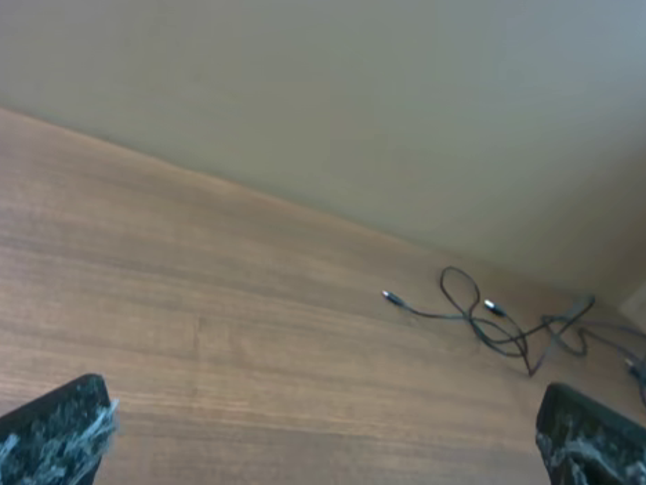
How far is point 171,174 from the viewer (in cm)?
56.9

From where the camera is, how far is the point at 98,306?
34.5 centimetres

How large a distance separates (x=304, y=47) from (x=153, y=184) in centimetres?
25.0

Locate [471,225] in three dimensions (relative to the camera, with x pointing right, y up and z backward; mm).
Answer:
(258, 29, -775)

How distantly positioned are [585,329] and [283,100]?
65.1cm

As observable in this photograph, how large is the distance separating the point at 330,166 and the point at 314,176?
0.092 ft

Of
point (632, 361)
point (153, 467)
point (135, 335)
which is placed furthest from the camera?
point (632, 361)

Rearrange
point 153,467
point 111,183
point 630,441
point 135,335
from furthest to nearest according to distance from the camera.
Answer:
1. point 111,183
2. point 135,335
3. point 153,467
4. point 630,441

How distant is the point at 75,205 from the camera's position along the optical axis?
0.432 metres

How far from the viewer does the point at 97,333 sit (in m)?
0.323

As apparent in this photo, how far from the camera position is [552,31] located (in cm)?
60.8

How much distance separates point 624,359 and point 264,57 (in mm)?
755

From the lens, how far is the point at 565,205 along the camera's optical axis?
0.792m

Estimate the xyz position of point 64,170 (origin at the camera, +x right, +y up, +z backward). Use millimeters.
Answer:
(-272, 75, -471)

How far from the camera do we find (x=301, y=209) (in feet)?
2.167

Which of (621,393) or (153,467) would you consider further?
(621,393)

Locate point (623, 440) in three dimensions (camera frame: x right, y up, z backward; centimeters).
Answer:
(4.7, -3.1, -6.9)

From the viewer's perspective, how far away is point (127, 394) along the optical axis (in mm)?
295

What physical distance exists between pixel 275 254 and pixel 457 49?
0.370 metres

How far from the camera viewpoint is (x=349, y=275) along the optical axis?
1.839ft

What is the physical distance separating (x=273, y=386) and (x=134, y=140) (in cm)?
38.8

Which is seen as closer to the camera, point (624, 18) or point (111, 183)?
point (111, 183)

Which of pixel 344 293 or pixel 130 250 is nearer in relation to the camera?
pixel 130 250
